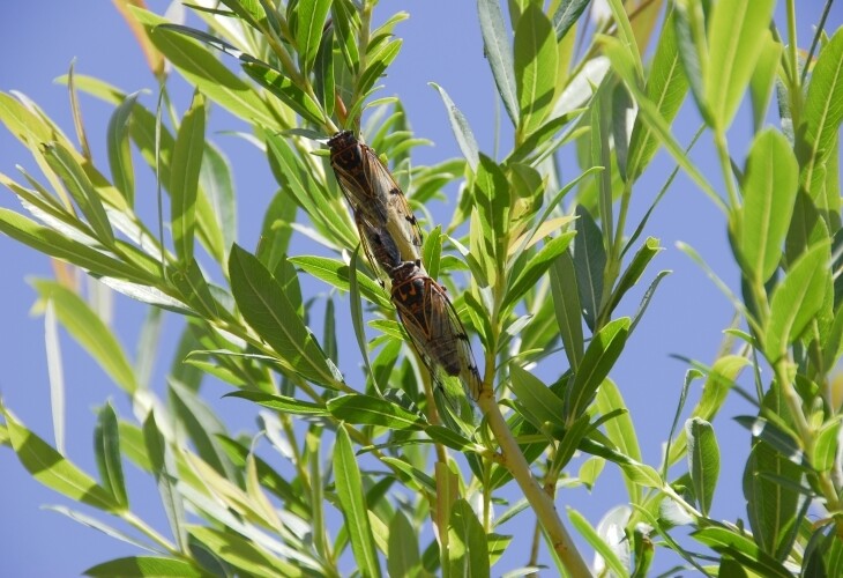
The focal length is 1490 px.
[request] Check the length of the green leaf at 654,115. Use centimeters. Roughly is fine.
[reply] 3 cm.
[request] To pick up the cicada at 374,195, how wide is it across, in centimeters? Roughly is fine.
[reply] 1 cm.
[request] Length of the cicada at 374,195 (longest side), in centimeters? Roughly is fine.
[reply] 3 cm.
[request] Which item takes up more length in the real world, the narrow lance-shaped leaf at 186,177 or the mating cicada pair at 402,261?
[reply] The mating cicada pair.
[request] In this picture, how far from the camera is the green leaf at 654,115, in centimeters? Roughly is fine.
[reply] 24 cm.
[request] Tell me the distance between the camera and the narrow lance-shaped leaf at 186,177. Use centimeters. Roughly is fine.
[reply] 34 cm.
